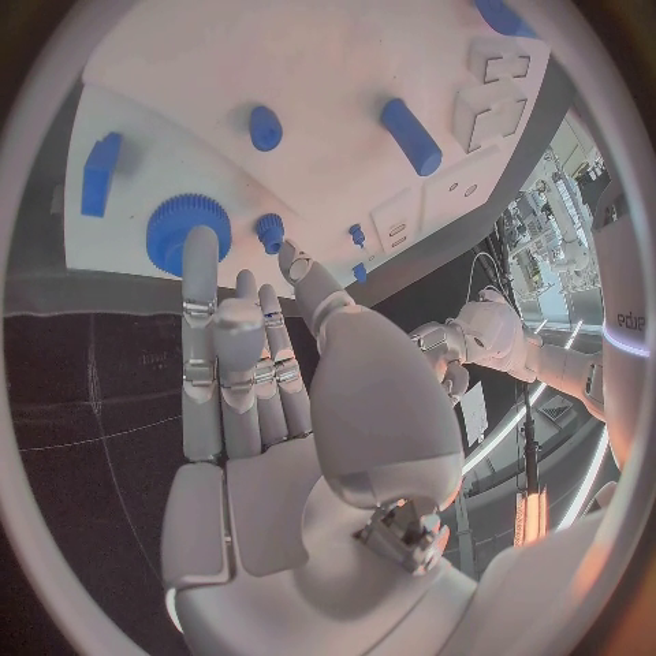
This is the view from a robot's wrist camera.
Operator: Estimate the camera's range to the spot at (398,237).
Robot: Its depth is about 0.268 m.
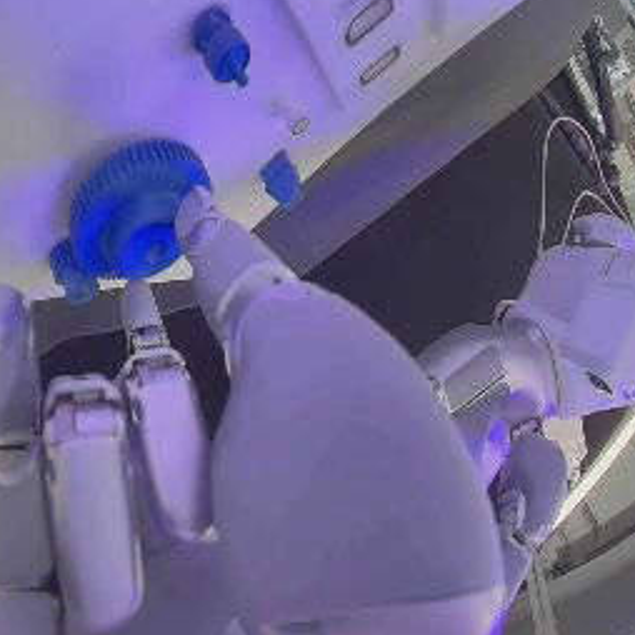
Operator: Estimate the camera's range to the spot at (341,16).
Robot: Its depth is about 0.113 m.
